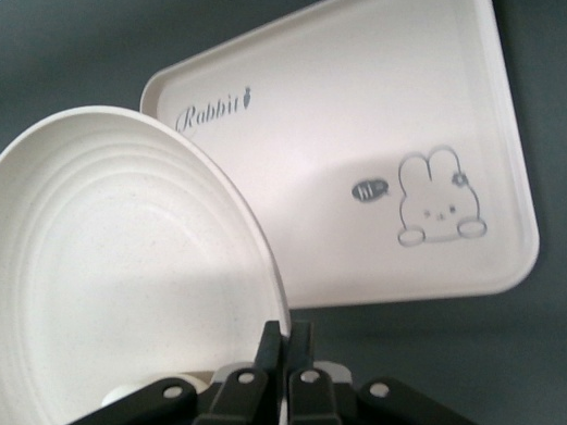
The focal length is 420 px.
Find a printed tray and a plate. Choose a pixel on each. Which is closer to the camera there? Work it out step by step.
Printed tray: at (369, 159), depth: about 29.7 cm
Plate: at (109, 267), depth: about 19.3 cm
Depths: 19.3 < 29.7
Answer: plate
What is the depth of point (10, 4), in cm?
49.1
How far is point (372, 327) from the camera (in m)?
0.304
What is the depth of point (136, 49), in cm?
39.3
